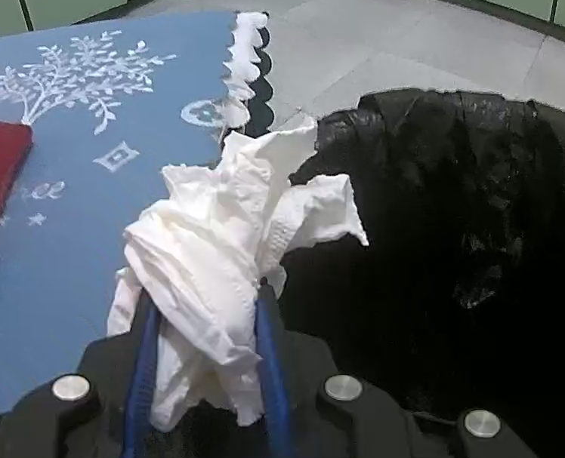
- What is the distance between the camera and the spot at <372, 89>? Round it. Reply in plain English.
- Approximately 50 inches.
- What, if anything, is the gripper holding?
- The gripper is holding a crumpled white tissue.
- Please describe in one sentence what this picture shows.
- A gripper with blue-lined fingers holds a crumpled white tissue beside a blue patterned surface and an opening lined with black plastic, with a tiled floor in the background.
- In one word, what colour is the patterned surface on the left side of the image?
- Blue
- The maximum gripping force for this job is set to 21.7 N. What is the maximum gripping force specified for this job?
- The maximum gripping force is 21.7 N.
